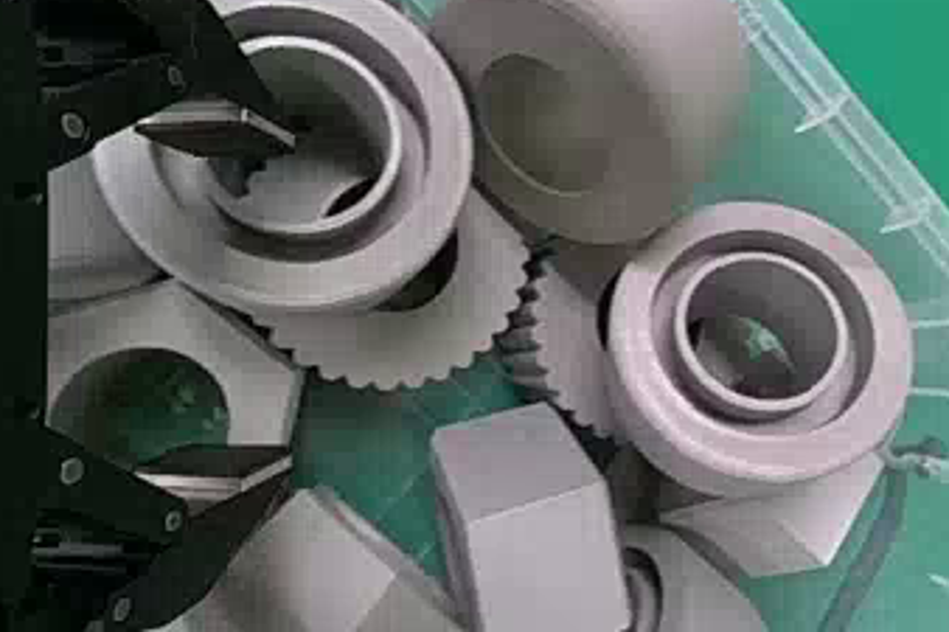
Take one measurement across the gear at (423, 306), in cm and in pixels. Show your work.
Physical size ≈ 8.9 cm
Edges: (317, 367), (524, 249)
Apparent size = √((524 − 317)² + (367 − 249)²) = 238 px
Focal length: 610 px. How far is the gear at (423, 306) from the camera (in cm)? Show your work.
Depth = focal length × physical size / apparent size = 610 × 8.9 / 238 = 22.8 cm
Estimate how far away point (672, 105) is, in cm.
16.4
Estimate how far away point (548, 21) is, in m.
0.162
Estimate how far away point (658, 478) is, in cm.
27.8
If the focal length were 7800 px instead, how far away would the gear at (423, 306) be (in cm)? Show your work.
Depth = focal length × physical size / apparent size = 7800 × 8.9 / 238 = 291.7 cm
